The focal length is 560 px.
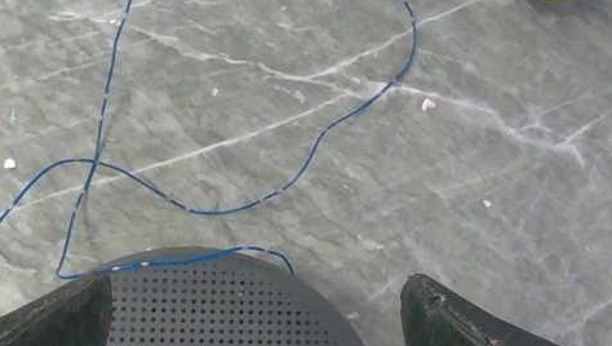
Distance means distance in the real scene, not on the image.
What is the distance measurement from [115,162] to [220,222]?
0.074 m

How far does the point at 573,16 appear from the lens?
16.70 inches

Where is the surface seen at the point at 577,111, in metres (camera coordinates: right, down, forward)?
(0.190, -0.042, 0.405)

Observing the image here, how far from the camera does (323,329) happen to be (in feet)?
0.878

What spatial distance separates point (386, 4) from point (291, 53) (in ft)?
0.256

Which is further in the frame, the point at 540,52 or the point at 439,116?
the point at 540,52

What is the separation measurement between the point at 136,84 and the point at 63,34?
0.182ft

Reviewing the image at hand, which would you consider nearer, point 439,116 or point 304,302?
point 304,302

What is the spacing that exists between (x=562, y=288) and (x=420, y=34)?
0.195 metres

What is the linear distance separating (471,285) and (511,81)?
0.146 m

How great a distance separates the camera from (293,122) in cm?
36.5

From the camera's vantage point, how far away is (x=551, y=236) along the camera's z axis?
1.241 feet

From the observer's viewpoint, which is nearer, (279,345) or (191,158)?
(279,345)

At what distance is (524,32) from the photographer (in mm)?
413

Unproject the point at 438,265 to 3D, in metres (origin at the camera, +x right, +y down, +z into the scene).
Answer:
(0.084, 0.059, 0.359)

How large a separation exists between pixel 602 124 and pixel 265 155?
0.789ft

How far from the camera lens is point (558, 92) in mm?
406

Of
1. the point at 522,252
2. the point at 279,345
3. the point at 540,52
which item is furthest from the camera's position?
the point at 540,52

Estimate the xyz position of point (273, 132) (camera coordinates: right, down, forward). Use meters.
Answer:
(-0.022, -0.025, 0.360)

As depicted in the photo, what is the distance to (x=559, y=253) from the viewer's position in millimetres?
376

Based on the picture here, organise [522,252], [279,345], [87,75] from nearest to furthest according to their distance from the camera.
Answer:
[279,345] < [87,75] < [522,252]

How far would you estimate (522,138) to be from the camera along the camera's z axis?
39.2 cm

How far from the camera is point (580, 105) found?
1.335 feet
